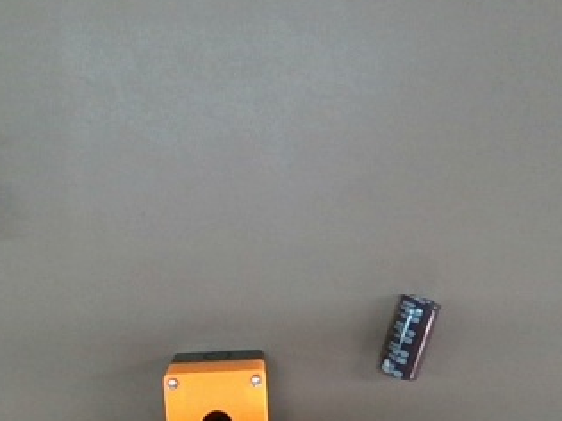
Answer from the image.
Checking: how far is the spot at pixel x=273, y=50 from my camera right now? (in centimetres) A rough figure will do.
53 cm.
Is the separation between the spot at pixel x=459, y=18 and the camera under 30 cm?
No.
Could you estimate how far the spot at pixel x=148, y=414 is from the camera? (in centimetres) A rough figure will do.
54 cm.
